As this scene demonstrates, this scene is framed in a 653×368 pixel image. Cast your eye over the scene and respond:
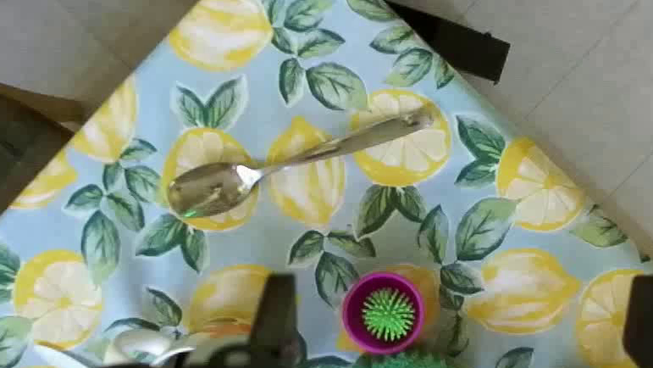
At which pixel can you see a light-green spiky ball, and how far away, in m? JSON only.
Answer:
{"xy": [389, 314], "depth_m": 0.454}

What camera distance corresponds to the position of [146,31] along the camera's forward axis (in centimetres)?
123.6

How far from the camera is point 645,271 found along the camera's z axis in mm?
476

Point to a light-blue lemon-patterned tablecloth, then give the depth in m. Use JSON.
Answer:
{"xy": [261, 244], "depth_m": 0.487}

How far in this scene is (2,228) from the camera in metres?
0.494

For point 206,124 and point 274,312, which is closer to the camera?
point 274,312

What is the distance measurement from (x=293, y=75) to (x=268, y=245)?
13.3 cm

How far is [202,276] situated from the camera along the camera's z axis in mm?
489

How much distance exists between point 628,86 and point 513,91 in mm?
228

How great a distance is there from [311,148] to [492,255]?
0.165m

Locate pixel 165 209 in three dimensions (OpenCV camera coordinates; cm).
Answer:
(-12.6, 2.0, 49.0)

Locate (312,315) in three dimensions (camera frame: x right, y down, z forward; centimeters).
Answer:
(-1.1, 10.4, 48.5)

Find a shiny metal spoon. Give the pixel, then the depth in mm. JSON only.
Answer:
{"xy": [315, 153], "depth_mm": 481}

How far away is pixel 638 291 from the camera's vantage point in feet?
0.501

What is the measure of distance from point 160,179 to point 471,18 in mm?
931

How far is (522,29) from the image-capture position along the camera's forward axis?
1248 mm

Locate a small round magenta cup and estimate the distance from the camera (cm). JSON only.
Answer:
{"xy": [352, 314], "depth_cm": 45.6}

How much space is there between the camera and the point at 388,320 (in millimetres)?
454

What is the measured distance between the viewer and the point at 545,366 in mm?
479

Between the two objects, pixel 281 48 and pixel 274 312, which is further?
pixel 281 48
